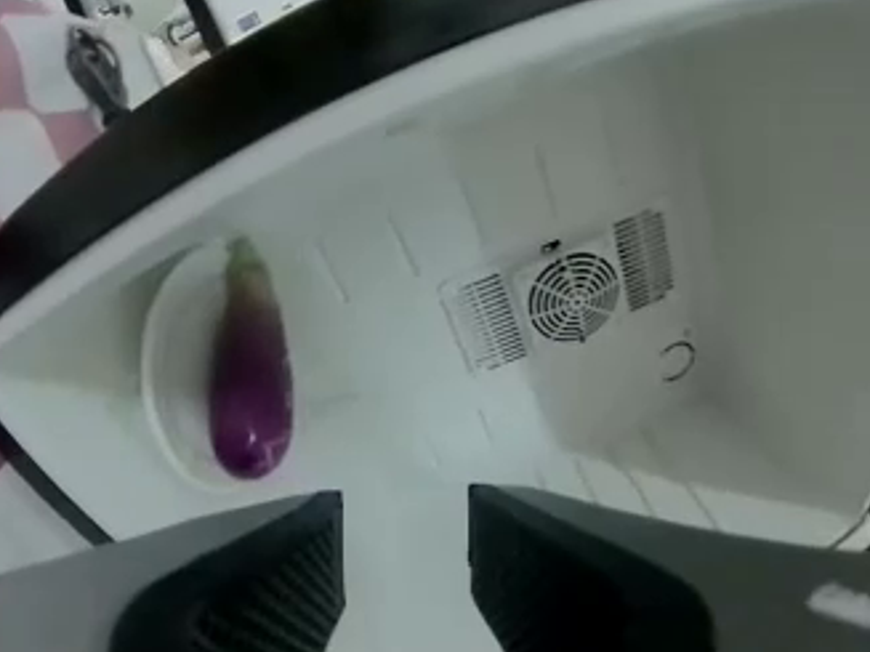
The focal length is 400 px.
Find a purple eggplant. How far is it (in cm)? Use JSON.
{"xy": [254, 360], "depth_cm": 22.9}
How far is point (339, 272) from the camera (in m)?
0.33
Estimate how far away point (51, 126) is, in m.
0.24
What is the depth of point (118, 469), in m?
0.16
